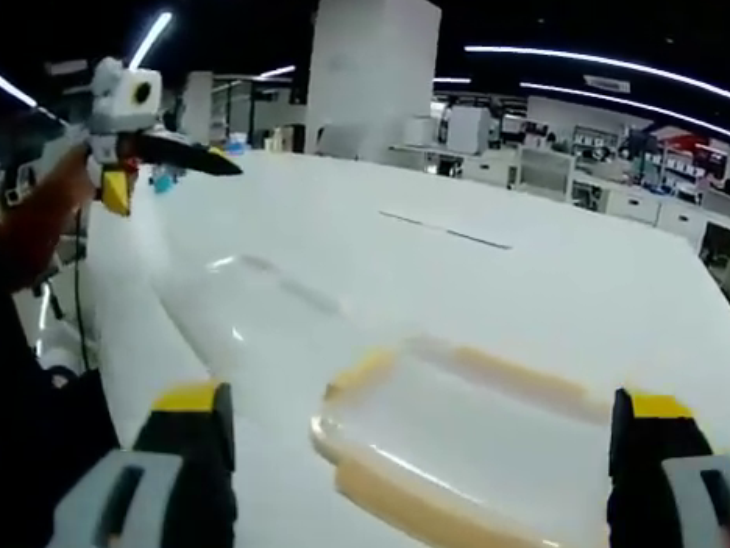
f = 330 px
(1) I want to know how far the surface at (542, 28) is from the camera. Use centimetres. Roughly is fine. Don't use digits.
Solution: Two hundred ninety-three centimetres
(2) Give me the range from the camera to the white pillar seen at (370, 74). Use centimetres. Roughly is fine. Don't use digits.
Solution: Two hundred eighty-four centimetres
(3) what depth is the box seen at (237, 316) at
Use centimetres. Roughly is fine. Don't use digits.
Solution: Thirty-two centimetres
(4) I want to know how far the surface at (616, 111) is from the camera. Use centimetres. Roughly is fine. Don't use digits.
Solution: Four hundred five centimetres
